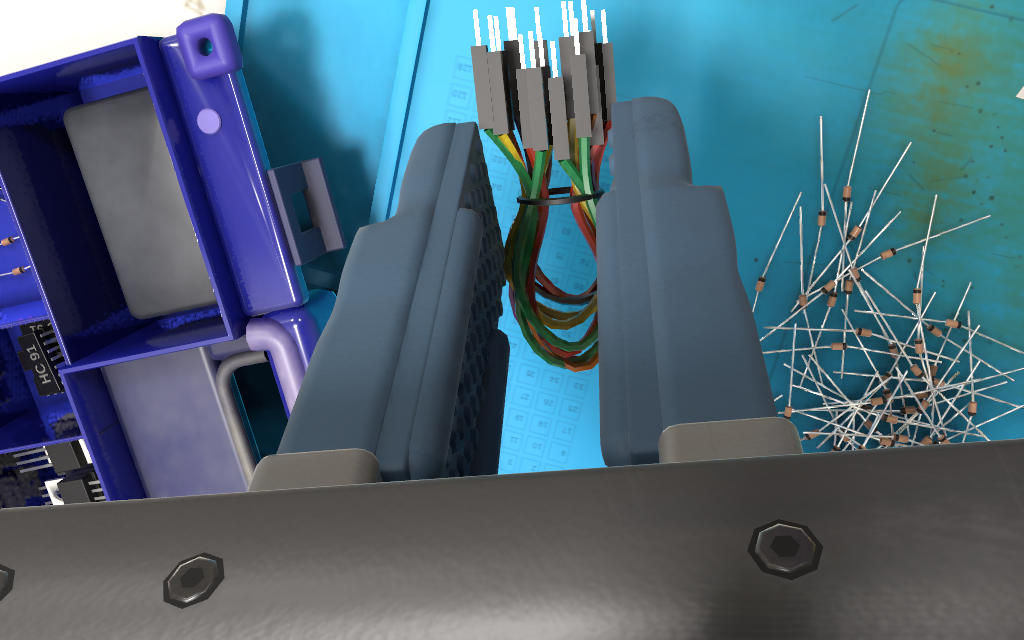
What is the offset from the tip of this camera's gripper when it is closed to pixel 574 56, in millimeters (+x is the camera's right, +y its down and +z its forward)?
(3, -19, -10)

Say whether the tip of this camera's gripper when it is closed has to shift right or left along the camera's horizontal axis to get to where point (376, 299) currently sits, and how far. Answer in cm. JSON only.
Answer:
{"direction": "left", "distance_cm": 2.4}

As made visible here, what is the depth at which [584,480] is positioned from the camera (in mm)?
68

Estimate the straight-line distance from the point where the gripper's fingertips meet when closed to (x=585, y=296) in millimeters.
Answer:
24

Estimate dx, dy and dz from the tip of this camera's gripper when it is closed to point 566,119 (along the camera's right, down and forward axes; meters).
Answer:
(0.001, -0.009, -0.008)

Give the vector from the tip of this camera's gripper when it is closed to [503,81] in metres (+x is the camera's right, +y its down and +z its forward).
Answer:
(-0.009, -0.016, -0.008)

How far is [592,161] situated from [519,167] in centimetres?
1.3

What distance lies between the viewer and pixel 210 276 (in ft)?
0.696

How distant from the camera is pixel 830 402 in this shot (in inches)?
10.05

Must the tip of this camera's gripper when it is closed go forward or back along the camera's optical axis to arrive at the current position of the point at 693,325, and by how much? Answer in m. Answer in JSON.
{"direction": "back", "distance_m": 0.058}

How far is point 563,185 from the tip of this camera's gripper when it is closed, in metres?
0.097

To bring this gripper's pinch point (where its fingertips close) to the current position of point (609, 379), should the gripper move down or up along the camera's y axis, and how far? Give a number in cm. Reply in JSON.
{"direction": "down", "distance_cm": 2.9}

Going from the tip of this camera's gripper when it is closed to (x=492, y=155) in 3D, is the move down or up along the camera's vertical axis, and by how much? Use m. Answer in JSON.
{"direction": "up", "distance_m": 0.023}

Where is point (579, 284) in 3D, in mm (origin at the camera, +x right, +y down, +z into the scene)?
(19, -10, 255)

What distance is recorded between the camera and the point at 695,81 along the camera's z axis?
0.236 metres

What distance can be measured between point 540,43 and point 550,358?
2.14 inches

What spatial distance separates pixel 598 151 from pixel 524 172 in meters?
0.013

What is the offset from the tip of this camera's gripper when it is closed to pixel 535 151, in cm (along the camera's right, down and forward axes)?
(-0.3, -0.6, 0.0)

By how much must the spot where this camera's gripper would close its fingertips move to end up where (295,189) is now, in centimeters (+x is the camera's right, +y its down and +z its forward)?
(-6.1, -0.9, 6.8)

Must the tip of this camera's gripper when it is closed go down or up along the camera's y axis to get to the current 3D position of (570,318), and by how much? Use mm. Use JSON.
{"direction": "down", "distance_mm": 23}
